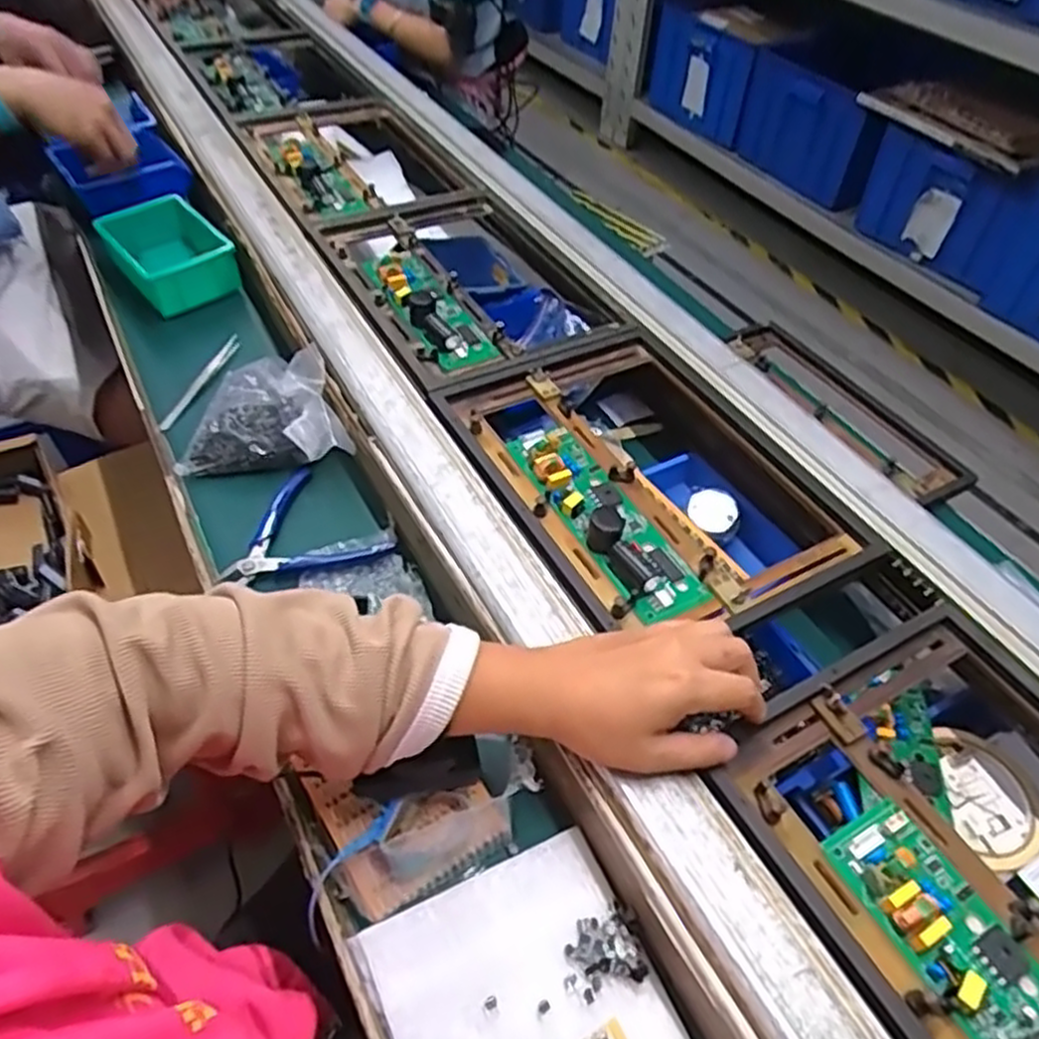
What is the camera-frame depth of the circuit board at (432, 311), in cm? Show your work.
Edges: (384, 255), (471, 367)
Actual span parallel to the image plane ≈ 13.0 cm
Span in pixels = √((471 − 384)² + (367 − 255)²) = 142 px
Focal length ≈ 760 px
Depth = focal length × actual span / span in pixels = 760 × 13.0 / 142 = 69.6 cm
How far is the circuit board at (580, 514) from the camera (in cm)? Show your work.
Edges: (522, 434), (679, 615)
Actual span parallel to the image plane ≈ 16.8 cm
Span in pixels = √((679 − 522)² + (615 − 434)²) = 240 px
Depth = focal length × actual span / span in pixels = 760 × 16.8 / 240 = 53.2 cm
